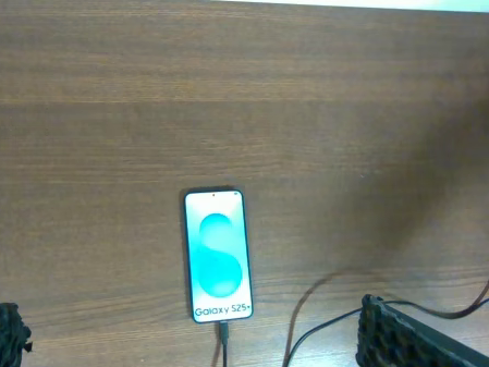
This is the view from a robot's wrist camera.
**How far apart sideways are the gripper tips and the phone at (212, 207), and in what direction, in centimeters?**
Around 2.4cm right.

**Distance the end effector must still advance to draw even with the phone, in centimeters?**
32.1cm forward.

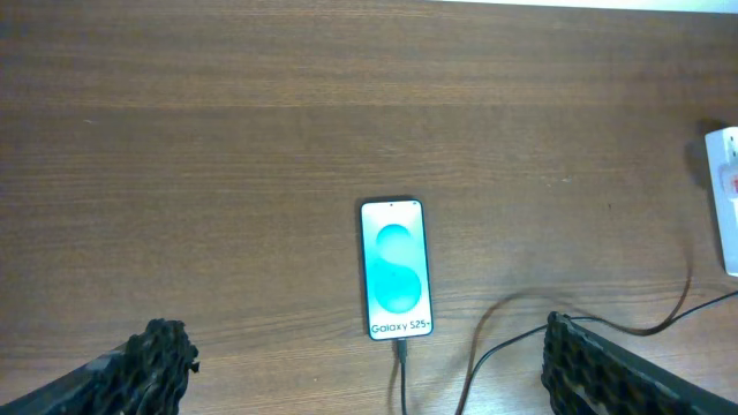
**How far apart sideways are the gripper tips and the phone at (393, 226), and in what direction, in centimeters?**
Around 2.8cm right.

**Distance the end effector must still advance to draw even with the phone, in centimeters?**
31.7cm forward.

